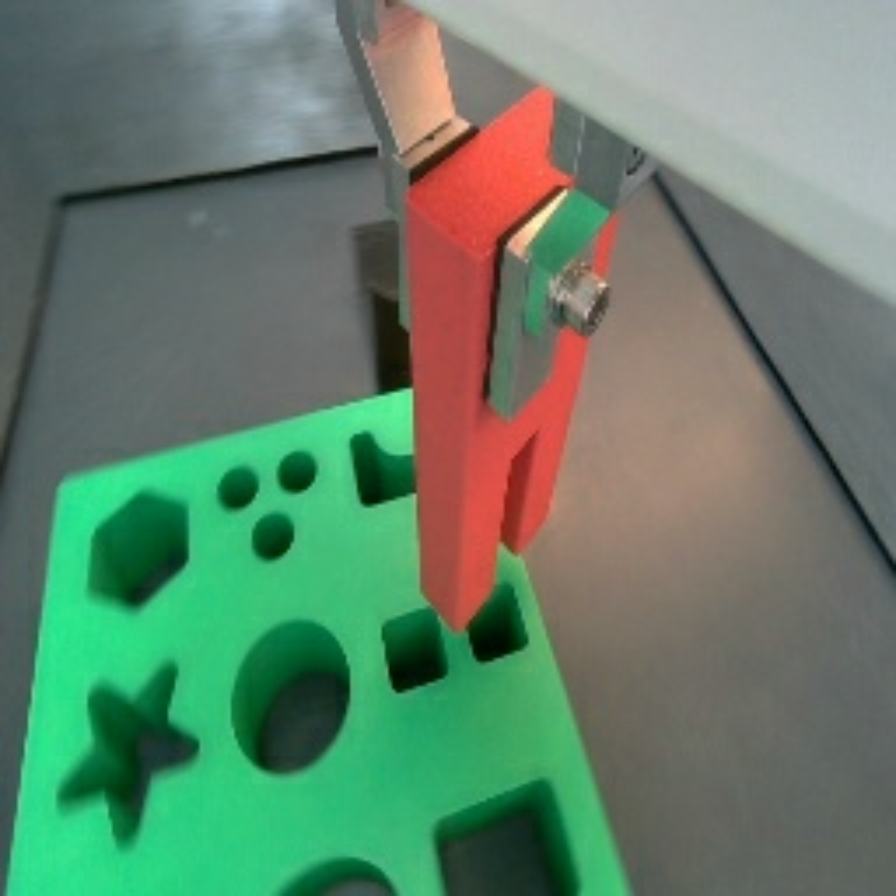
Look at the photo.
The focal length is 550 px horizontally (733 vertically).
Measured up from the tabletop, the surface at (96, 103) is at 1.9 inches.
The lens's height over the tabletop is 11.5 inches.
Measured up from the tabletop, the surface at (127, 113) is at 1.6 inches.
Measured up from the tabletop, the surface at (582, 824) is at 1.9 inches.
